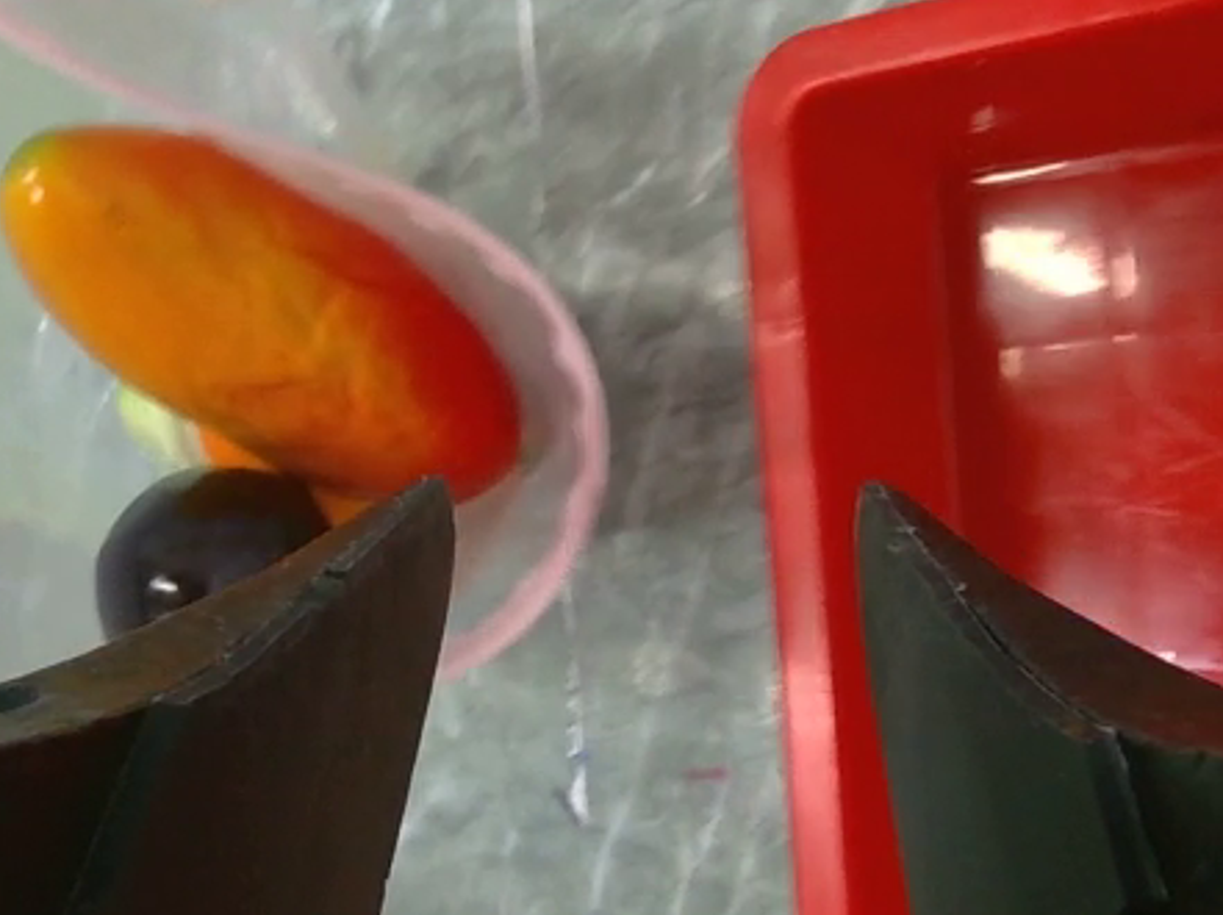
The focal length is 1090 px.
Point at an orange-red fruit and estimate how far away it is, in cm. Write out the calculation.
Location: (226, 295)
Edge pixels: (6, 169), (514, 459)
Size in the image = √((514 − 6)² + (459 − 169)²) = 585 px
Actual size ≈ 10.0 cm
Depth = focal length × actual size / size in the image = 1090 × 10.0 / 585 = 18.6 cm
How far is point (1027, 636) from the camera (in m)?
0.091
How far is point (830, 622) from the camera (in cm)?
22.1
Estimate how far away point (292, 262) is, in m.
0.185
